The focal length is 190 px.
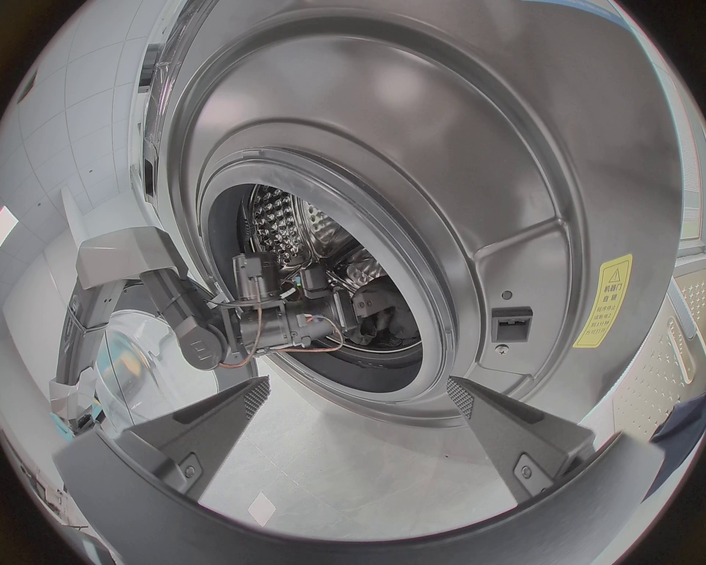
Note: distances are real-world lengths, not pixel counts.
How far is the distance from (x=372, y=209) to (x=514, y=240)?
0.063m

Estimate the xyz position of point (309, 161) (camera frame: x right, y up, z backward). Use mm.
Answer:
(-22, 59, -84)

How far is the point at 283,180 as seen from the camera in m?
0.094

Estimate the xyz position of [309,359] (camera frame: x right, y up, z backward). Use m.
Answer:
(-0.077, -0.136, -0.312)

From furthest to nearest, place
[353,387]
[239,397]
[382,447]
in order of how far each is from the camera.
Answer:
[382,447], [353,387], [239,397]

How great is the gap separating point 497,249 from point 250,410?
5.35 inches

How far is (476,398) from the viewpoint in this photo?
0.222ft

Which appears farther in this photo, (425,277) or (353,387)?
(353,387)

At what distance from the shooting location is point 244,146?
0.096m

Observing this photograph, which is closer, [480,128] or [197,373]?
[480,128]

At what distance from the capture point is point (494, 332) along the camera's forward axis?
0.299 feet

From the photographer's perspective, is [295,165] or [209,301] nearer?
[295,165]

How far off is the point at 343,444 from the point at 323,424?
103mm

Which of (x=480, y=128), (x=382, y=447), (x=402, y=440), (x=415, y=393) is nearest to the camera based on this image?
(x=480, y=128)

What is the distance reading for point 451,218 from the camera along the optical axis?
0.240ft

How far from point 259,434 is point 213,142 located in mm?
842

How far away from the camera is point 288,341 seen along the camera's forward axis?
208 millimetres

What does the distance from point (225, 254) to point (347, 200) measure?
0.236m

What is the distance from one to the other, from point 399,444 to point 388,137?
57.0cm

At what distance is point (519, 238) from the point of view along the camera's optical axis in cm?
6.0

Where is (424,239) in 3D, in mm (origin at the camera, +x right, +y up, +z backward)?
(33, 19, -84)

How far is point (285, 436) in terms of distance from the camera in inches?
20.26

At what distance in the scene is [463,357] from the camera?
11.3cm
